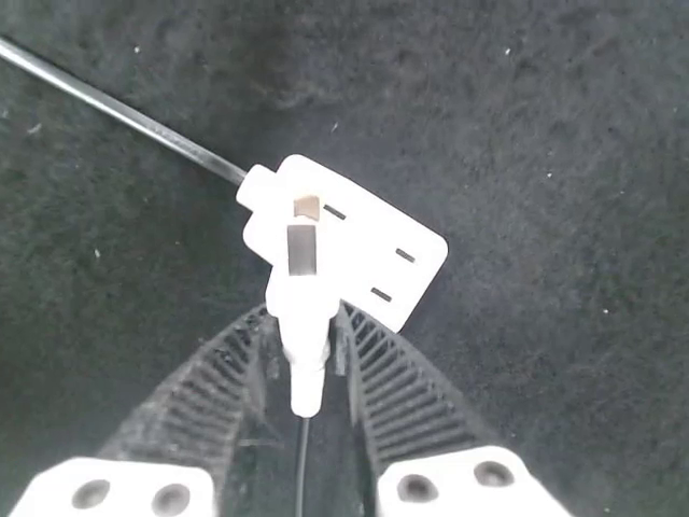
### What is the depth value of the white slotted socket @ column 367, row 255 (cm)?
12.5

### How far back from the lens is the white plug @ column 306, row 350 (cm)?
11.8

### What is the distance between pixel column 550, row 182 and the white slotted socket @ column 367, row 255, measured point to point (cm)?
6.1

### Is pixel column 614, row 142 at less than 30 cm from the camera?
yes

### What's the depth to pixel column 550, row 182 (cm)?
14.3

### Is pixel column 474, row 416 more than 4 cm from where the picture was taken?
yes

